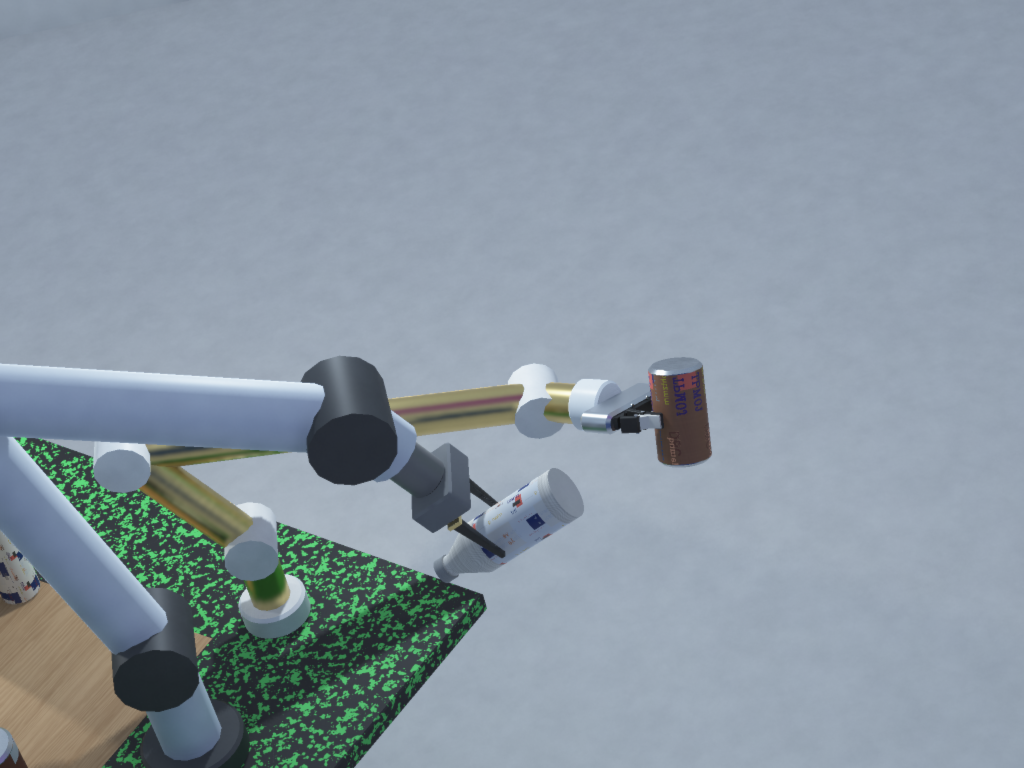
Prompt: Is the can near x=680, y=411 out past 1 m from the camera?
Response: Yes.

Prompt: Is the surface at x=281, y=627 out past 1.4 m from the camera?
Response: Yes.

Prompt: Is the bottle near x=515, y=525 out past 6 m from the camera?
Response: No.

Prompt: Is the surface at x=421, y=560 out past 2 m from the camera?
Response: Yes.

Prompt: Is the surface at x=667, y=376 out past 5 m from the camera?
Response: No.

